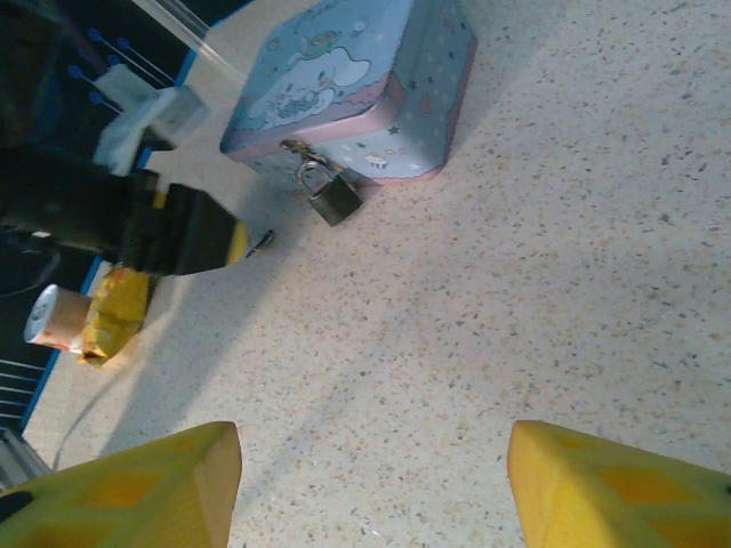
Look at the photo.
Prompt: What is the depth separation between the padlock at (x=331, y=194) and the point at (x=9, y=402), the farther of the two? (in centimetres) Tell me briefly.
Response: Around 32.1 centimetres, I think.

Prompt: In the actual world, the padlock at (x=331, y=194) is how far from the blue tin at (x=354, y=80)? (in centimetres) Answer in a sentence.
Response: The distance is about 8.3 centimetres.

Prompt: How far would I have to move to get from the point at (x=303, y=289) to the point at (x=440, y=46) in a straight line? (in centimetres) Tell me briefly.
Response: Just about 19.6 centimetres.

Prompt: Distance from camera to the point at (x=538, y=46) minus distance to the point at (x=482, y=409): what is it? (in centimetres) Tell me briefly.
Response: Around 6.8 centimetres, I think.

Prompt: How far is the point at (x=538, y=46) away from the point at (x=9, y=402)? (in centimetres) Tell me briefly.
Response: Roughly 80.4 centimetres in a straight line.

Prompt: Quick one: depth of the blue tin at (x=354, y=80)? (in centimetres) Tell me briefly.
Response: 27.4 centimetres from the camera.

